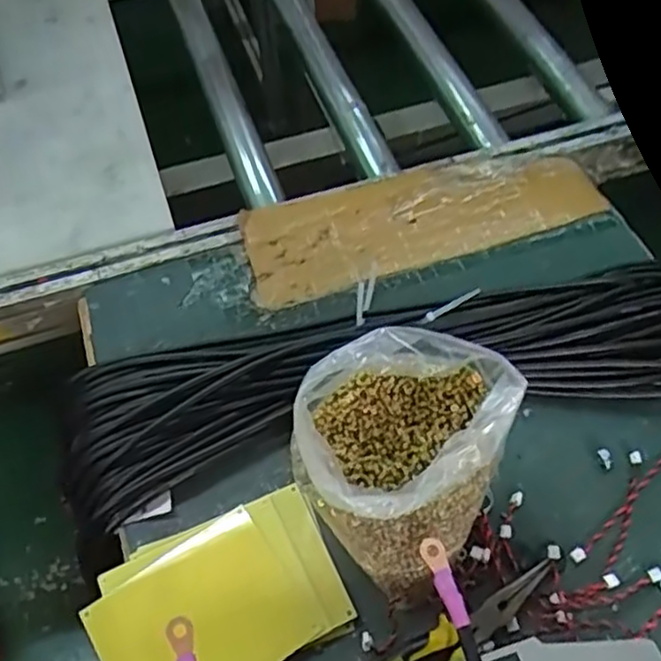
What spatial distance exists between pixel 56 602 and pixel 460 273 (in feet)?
3.30

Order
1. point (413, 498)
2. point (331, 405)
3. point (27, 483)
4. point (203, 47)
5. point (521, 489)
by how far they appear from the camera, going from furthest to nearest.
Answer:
point (27, 483), point (203, 47), point (521, 489), point (331, 405), point (413, 498)

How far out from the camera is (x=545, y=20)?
1.37m

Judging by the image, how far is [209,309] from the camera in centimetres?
74.5

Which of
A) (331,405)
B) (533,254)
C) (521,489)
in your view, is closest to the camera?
(331,405)

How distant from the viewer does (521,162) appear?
0.82 metres

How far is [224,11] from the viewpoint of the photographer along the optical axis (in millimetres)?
1737

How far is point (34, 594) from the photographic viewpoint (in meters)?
1.29

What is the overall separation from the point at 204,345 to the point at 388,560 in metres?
0.28

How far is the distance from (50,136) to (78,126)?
0.04 metres

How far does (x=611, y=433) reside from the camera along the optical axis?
647 mm

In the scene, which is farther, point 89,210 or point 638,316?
point 89,210

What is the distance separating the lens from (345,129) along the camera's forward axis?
0.98 meters

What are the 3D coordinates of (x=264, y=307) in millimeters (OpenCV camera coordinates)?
(-69, -25, 736)

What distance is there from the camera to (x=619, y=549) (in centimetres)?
59.0

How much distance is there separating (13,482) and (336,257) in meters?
1.07

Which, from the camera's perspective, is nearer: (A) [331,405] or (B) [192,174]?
(A) [331,405]

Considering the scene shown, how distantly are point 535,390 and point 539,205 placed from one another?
24.4 cm

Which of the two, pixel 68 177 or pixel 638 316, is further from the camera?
pixel 68 177

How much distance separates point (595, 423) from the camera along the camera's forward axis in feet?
2.14

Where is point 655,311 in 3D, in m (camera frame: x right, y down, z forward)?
(0.316, -0.018, 0.682)

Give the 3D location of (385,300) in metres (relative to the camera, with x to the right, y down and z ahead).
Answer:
(0.059, -0.032, 0.751)

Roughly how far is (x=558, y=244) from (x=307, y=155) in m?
0.51
